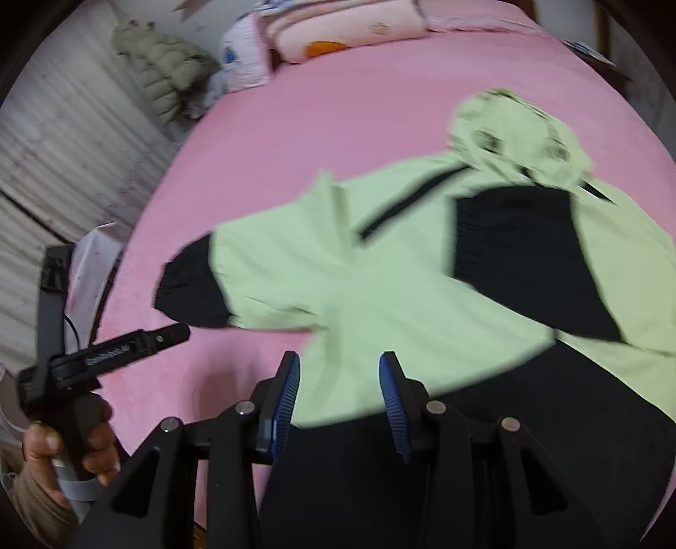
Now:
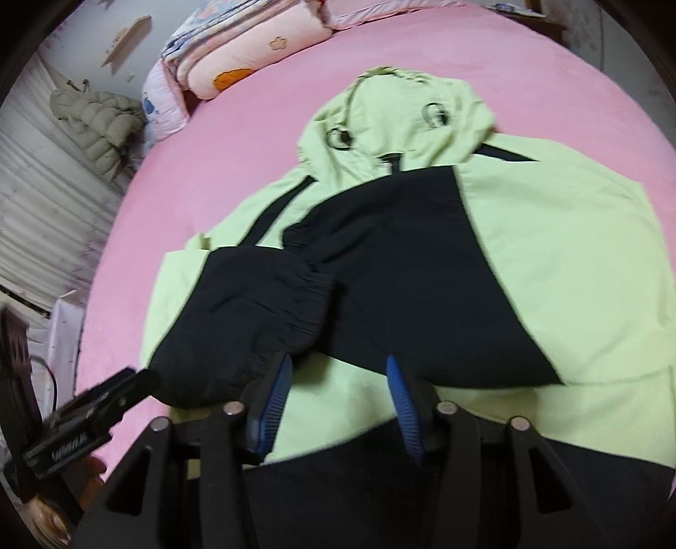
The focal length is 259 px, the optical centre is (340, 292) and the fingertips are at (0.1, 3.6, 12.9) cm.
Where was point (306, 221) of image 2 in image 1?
[478, 198]
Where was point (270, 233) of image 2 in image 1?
[436, 198]
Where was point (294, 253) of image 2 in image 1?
[467, 219]
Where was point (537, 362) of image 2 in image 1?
[608, 326]
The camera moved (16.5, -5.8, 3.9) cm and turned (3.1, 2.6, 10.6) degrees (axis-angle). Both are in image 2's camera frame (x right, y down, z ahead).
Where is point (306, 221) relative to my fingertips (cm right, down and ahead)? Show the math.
Match in image 1: (478, 198)
Lens distortion: too large to triangulate
Depth by eye ≈ 25.0 cm
Right of the camera ≈ -3.4 cm
Down from the camera ≈ -7.1 cm
From the fingertips = (right, down, depth) - fingertips = (-3.4, -7.1, 25.0) - (0.1, 3.6, 12.9) = (-3.5, -10.7, 12.1) cm
Between the fingers? no
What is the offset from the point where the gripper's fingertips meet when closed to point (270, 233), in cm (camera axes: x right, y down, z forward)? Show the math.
Match in image 1: (436, 198)
Lens distortion: too large to triangulate
Depth by eye ≈ 27.6 cm
Right of the camera ≈ -7.8 cm
Down from the camera ≈ -6.5 cm
From the fingertips = (right, down, depth) - fingertips = (-7.8, -6.5, 27.6) - (0.1, 3.6, 12.9) = (-7.9, -10.1, 14.7) cm
Between the fingers? no
